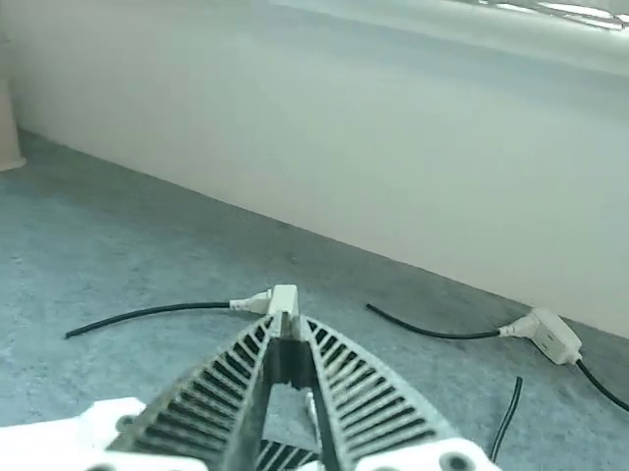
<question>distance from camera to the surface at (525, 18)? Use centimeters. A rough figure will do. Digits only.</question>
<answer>33</answer>
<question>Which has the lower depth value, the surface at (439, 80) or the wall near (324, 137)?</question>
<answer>surface at (439, 80)</answer>
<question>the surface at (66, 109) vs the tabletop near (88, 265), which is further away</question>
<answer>surface at (66, 109)</answer>
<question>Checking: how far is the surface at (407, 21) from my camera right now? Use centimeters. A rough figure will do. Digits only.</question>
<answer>37</answer>
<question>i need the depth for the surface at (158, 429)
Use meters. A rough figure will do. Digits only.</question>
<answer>0.08</answer>
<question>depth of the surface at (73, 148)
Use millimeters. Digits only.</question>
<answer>623</answer>
